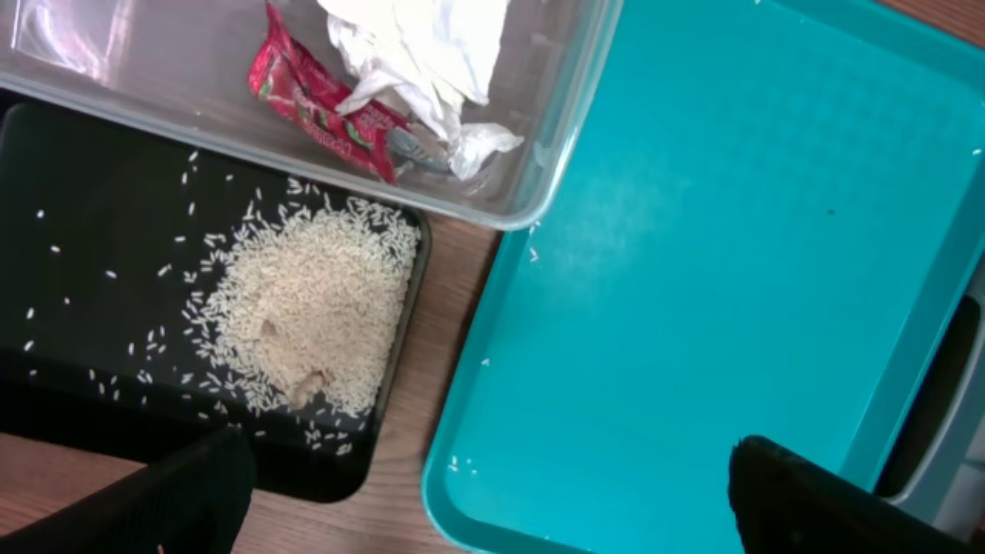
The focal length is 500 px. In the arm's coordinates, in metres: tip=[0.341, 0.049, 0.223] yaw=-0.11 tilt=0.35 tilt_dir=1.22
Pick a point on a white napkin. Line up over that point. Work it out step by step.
White napkin: at (416, 45)
Where the gripper would land: (464, 290)
Error right in the picture ≈ -0.026 m
Error up in the picture ≈ 0.134 m
Picture right, in the arm's axes = (cos(yaw), sin(yaw)) = (cos(-0.11), sin(-0.11)) = (0.994, -0.110)
Picture up, in the arm's axes = (-sin(yaw), cos(yaw)) = (0.110, 0.994)
Move = error right × picture right + error up × picture up = -0.026 × (0.994, -0.110) + 0.134 × (0.110, 0.994) = (-0.011, 0.136) m
Goal = tip + move = (0.341, 0.049) + (-0.011, 0.136) = (0.330, 0.185) m
Distance to move = √((-0.011)² + 0.136²) = 0.136 m
Lined up before the move (within 0.02 m)? 0.136 ≥ 0.02, so no
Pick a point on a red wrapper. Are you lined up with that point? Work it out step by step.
Red wrapper: at (316, 106)
Where the gripper would land: (464, 290)
Error right in the picture ≈ -0.073 m
Error up in the picture ≈ 0.099 m
Picture right, in the arm's axes = (cos(yaw), sin(yaw)) = (cos(-0.11), sin(-0.11)) = (0.994, -0.110)
Picture up, in the arm's axes = (-sin(yaw), cos(yaw)) = (0.110, 0.994)
Move = error right × picture right + error up × picture up = -0.073 × (0.994, -0.110) + 0.099 × (0.110, 0.994) = (-0.062, 0.106) m
Goal = tip + move = (0.341, 0.049) + (-0.062, 0.106) = (0.279, 0.155) m
Distance to move = √((-0.062)² + 0.106²) = 0.123 m
Lined up (within 0.02 m)? 0.123 ≥ 0.02, so no
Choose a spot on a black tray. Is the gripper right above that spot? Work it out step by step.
Black tray: at (93, 216)
Where the gripper would land: (464, 290)
Error right in the picture ≈ -0.223 m
Error up in the picture ≈ 0.046 m
Picture right, in the arm's axes = (cos(yaw), sin(yaw)) = (cos(-0.11), sin(-0.11)) = (0.994, -0.110)
Picture up, in the arm's axes = (-sin(yaw), cos(yaw)) = (0.110, 0.994)
Move = error right × picture right + error up × picture up = -0.223 × (0.994, -0.110) + 0.046 × (0.110, 0.994) = (-0.217, 0.070) m
Goal = tip + move = (0.341, 0.049) + (-0.217, 0.070) = (0.124, 0.119) m
Distance to move = √((-0.217)² + 0.070²) = 0.228 m
Lined up (within 0.02 m)? 0.228 ≥ 0.02, so no
